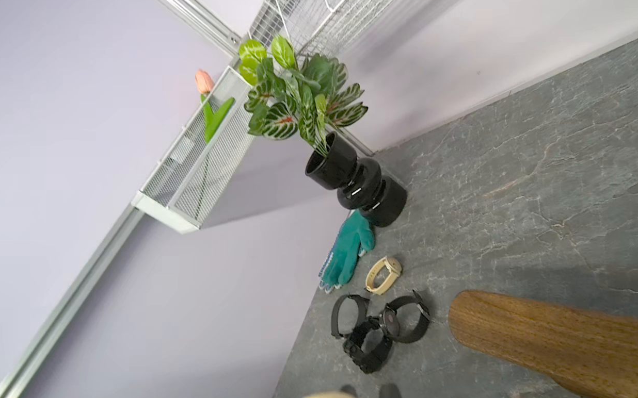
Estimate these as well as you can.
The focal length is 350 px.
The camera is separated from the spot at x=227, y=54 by 84.8 cm.
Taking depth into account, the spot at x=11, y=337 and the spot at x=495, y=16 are 86.0 cm apart.
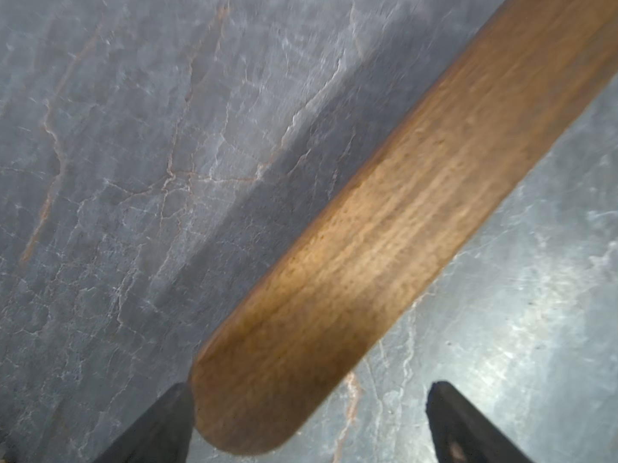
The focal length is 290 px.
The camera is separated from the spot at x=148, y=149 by 21.9 cm.
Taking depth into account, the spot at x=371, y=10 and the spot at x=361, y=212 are 17.4 cm apart.
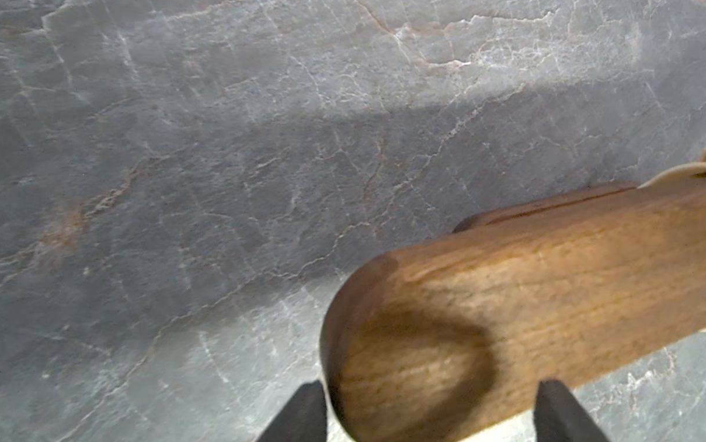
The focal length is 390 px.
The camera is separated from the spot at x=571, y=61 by 20.5 cm.
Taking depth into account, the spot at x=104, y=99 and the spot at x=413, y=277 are 14.5 cm apart.
